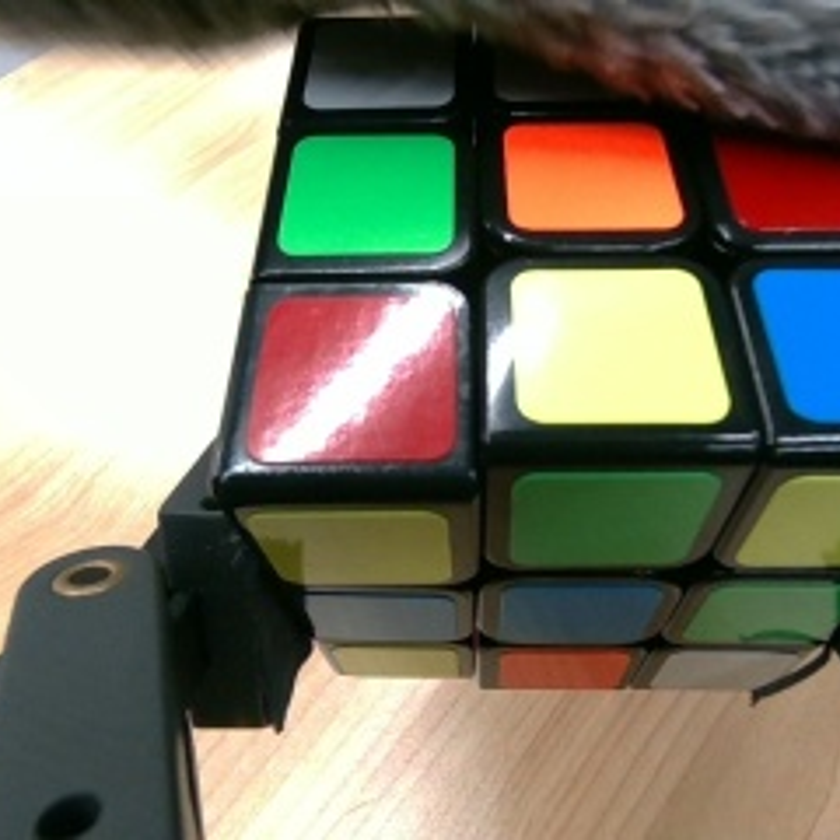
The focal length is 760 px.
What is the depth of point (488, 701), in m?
0.159
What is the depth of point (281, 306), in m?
0.068
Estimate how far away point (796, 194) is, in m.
0.073
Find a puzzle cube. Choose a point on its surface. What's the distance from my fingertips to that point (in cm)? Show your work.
Where the fingertips would meet: at (539, 432), depth ~ 11.2 cm
Puzzle cube: at (607, 404), depth ~ 6.2 cm
Forward = object depth - fingertip depth = 6.2 - 11.2 = -5.0 cm
Right of the fingertips ~ 0.1 cm
Down from the fingertips ~ -0.3 cm
Distance = sqrt(forward**2 + right**2 + down**2) = sqrt((-5.0)**2 + 0.1**2 + (-0.3)**2) = 5.0 cm
